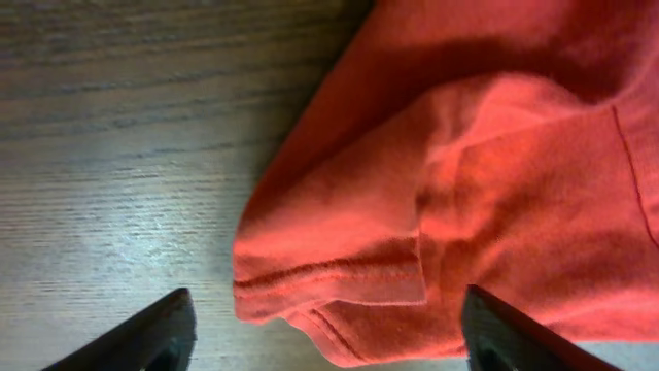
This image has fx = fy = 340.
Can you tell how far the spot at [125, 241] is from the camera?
12.1 centimetres.
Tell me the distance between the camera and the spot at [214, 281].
Estimated at 13.1 centimetres.
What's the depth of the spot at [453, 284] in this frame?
Depth: 11.6 centimetres.
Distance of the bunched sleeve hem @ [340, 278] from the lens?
About 11.3 centimetres.
